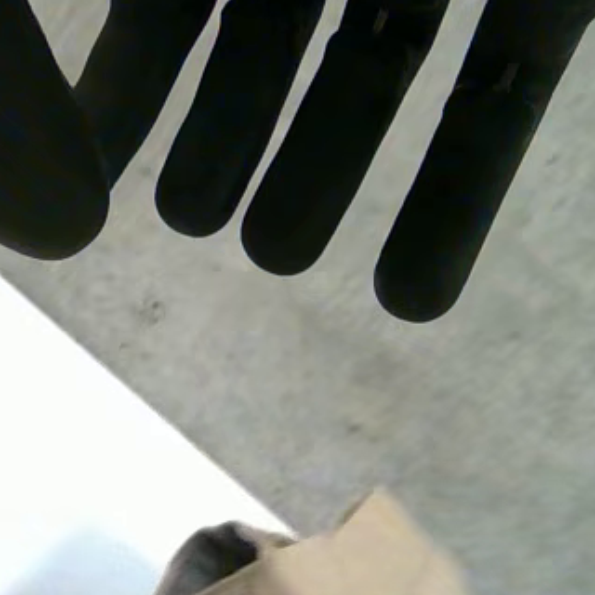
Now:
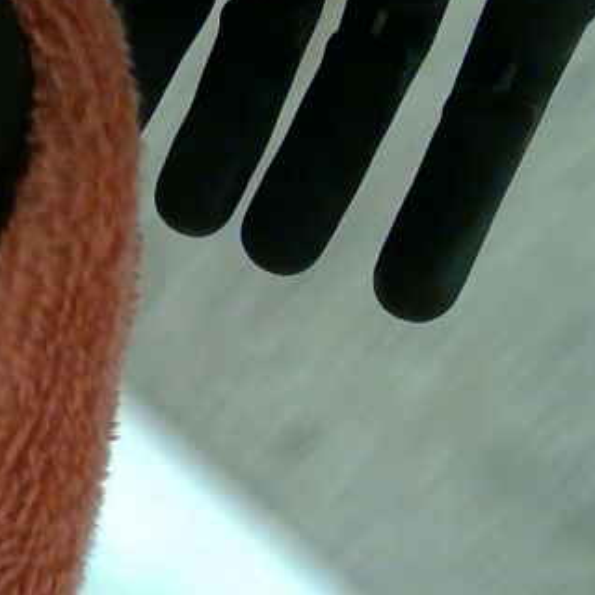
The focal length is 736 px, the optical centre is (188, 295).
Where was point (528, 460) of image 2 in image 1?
[312, 347]
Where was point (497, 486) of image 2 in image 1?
[287, 369]
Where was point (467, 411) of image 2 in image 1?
[263, 307]
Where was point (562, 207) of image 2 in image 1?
hidden
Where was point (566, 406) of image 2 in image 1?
[340, 301]
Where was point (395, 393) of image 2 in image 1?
[206, 292]
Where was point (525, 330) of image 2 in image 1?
hidden
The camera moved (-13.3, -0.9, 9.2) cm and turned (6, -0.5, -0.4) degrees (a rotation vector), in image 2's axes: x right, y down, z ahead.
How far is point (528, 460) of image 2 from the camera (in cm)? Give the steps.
Match in image 1: (312, 347)
Lens distortion: small
With the camera's turn undone = (312, 347) rotated by (-6, 0.5, 0.4) degrees = (320, 426)
Parallax in x = 320 − 528 = -208 px
Pixels from centre = 320 − 188 = 132 px
Depth = (focal length × move right − pixels from centre × move ahead) / parallax = (736 × (-13.3) − 132 × 9.2) / (-208) = (-9788.8 − 1214.4) / (-208) = -11003.2 / (-208) = 52.9 cm
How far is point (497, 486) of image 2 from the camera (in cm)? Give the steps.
Match in image 1: (287, 369)
Lens distortion: small
With the camera's turn undone = (287, 369) rotated by (-6, 0.5, 0.4) degrees = (294, 449)
Parallax in x = 294 − 497 = -203 px
Pixels from centre = 294 − 188 = 106 px
Depth = (focal length × move right − pixels from centre × move ahead) / parallax = (736 × (-13.3) − 106 × 9.2) / (-203) = (-9788.8 − 975.2) / (-203) = -10764 / (-203) = 53.0 cm
